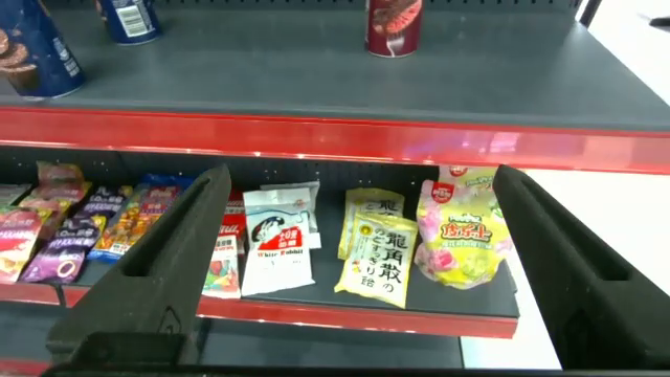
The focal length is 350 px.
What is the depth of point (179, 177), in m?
0.84
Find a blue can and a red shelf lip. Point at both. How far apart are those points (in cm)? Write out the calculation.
Blue can: pixel (40, 68), depth ≈ 34.0 cm
Red shelf lip: pixel (396, 141), depth ≈ 33.2 cm
Gap in the image plane ≈ 36.1 cm
Depth gap = 34.0 - 33.2 = 0.8 cm
Total distance = √(gap in the image plane² + depth gap²) = √(36.1² + 0.8²) = 36.1 cm
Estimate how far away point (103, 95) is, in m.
0.36
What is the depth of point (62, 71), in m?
0.36
